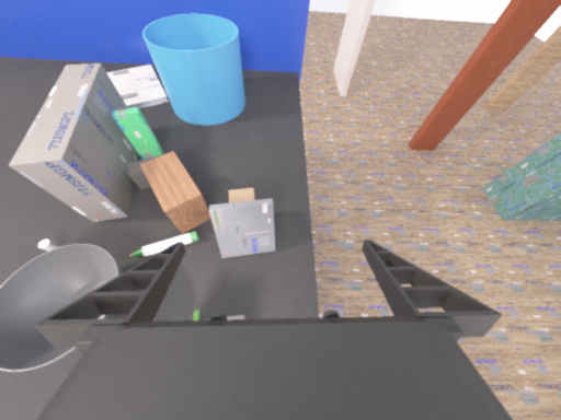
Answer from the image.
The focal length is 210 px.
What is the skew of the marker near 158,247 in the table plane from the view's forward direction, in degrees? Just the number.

65

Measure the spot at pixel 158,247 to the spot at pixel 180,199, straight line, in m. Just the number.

0.094

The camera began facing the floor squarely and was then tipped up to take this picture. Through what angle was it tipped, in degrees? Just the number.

32

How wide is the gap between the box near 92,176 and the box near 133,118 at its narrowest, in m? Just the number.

0.011

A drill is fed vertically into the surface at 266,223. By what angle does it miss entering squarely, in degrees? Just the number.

68

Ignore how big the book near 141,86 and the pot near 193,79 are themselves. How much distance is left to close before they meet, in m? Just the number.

0.015

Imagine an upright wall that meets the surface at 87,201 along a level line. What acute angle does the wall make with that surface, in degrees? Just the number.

0

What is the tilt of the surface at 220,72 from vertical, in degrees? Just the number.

0

